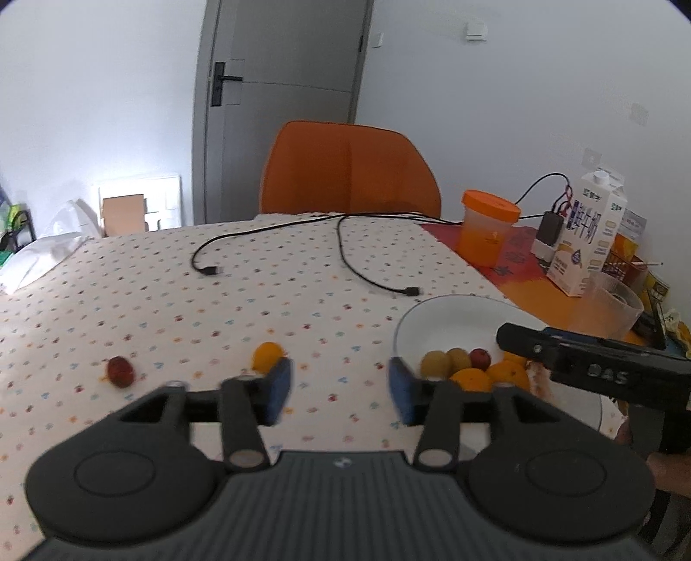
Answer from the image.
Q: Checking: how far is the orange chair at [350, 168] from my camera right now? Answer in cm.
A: Approximately 77.5 cm.
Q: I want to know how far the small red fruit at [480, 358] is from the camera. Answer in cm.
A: About 26.5 cm from the camera.
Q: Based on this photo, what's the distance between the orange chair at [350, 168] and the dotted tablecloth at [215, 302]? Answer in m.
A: Just about 0.576 m.
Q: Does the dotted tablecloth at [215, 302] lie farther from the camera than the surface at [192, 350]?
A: yes
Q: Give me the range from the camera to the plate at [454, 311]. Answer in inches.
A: Looks like 12.3 in.
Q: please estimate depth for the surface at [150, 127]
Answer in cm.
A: Estimated at 122.6 cm.
